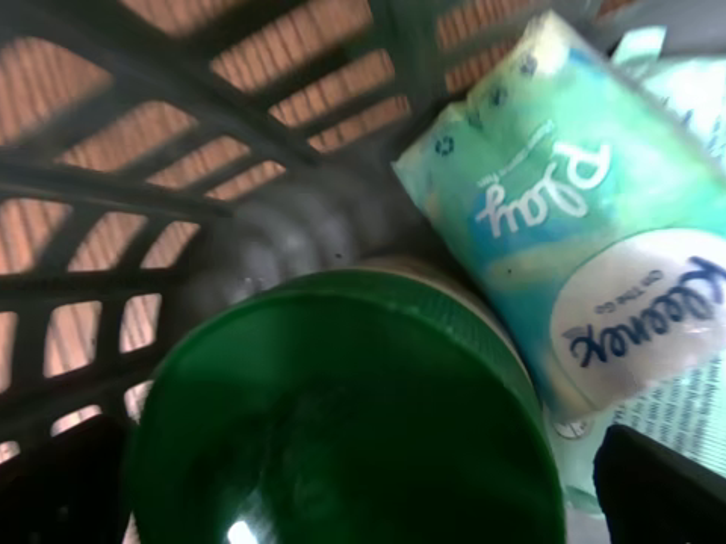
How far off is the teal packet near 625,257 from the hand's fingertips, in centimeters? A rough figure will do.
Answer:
6 cm
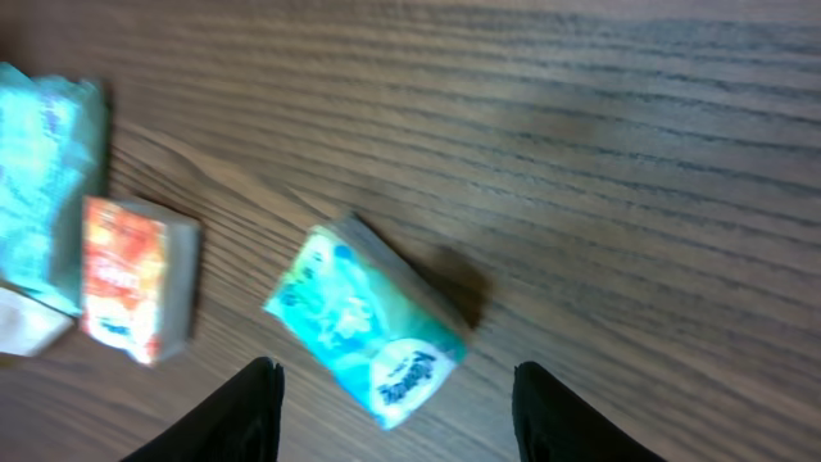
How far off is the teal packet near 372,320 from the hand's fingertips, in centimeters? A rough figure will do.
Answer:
6 cm
